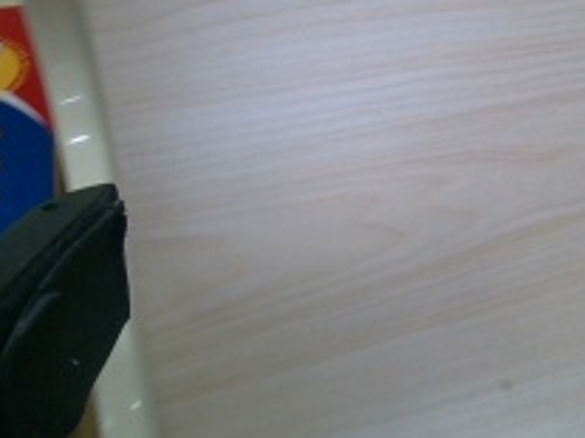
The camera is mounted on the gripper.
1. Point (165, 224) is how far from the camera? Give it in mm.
281 mm
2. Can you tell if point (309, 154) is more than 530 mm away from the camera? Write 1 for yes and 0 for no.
0
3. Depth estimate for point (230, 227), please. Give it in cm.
28.7 cm
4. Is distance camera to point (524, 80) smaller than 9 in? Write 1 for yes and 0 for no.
0
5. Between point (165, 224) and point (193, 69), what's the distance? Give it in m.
0.073 m
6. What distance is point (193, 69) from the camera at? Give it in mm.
282 mm
